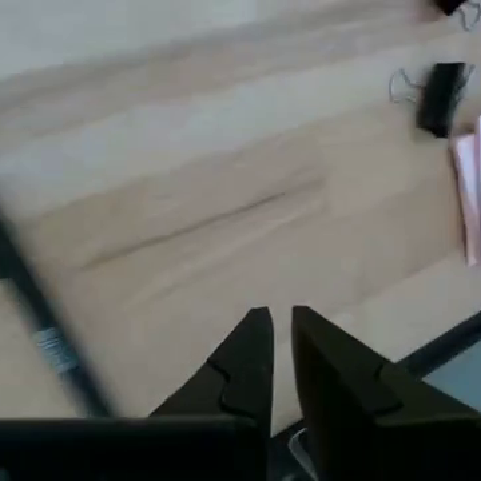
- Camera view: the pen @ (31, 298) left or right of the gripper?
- Left.
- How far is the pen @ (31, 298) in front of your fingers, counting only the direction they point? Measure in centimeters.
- 5.1cm.
